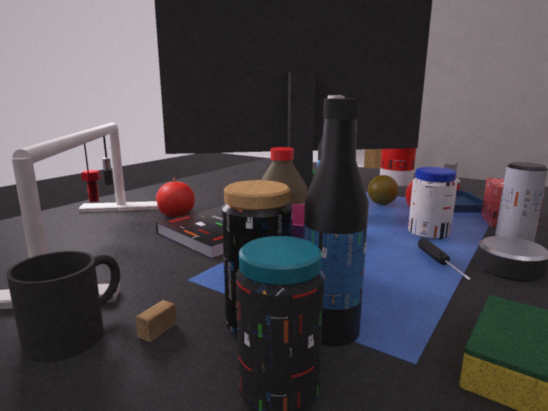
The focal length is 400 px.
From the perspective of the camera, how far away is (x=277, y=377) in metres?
0.28

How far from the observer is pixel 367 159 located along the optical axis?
8.895ft

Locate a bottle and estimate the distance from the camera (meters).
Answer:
(339, 222), 0.350 meters

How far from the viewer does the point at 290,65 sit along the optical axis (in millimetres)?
878

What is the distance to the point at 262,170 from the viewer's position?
49.21 inches

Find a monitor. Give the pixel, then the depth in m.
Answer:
[288, 72], 0.876 m

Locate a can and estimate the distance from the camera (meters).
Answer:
[512, 258], 0.512 meters

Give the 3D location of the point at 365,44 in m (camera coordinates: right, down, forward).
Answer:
(0.206, -0.363, 0.895)

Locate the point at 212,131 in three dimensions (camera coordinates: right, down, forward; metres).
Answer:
(-0.138, -0.166, 0.885)

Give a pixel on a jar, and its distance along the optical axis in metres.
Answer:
(279, 323), 0.273 metres

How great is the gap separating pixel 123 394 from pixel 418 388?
243 mm

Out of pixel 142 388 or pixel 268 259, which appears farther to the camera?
pixel 142 388

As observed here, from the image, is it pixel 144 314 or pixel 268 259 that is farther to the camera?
pixel 144 314

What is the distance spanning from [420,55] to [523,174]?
0.46 meters

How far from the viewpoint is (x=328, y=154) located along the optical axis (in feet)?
1.15

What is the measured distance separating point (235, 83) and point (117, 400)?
693 millimetres

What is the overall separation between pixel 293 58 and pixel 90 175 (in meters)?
0.50

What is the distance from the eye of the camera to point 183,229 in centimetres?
64.8

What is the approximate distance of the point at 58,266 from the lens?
0.41m

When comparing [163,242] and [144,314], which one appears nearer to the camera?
[144,314]

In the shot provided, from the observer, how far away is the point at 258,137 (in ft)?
2.98
